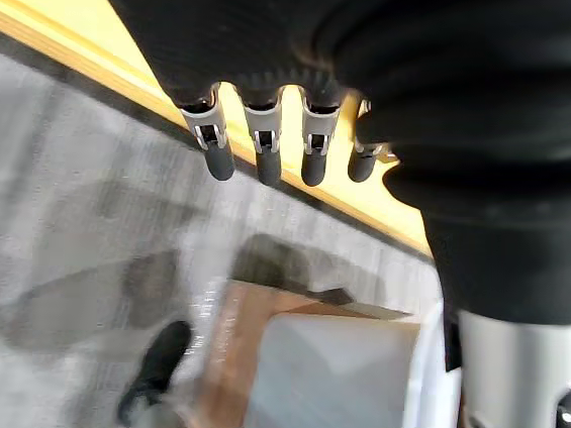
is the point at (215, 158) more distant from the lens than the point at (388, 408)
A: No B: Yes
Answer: A
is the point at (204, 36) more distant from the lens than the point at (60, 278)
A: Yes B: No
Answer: B
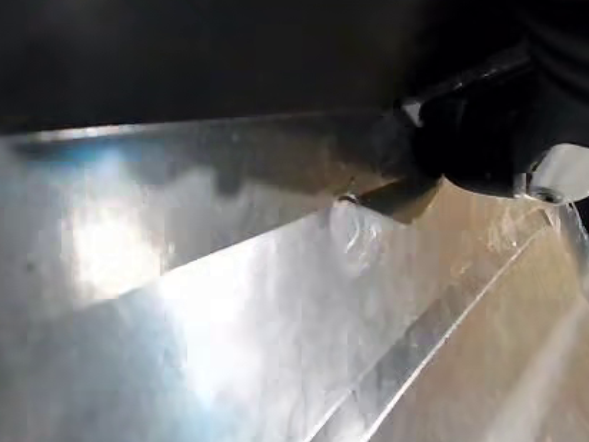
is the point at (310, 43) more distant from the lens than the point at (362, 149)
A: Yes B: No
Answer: B
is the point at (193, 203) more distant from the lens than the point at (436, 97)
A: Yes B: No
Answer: B
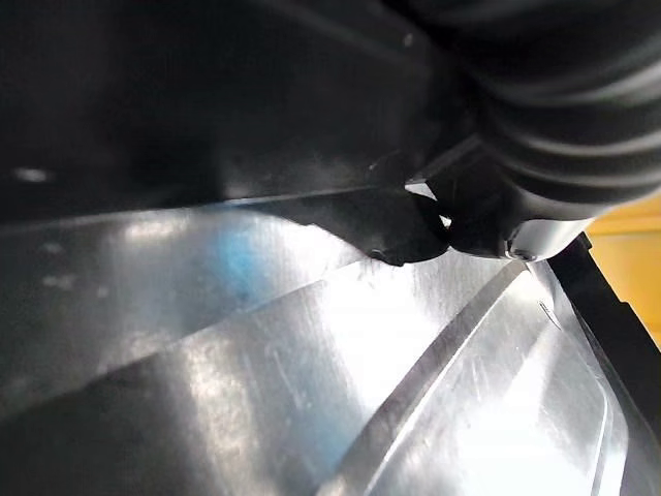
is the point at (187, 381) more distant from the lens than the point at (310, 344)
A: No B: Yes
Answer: A
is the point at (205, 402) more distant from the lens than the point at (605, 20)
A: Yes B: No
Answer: A
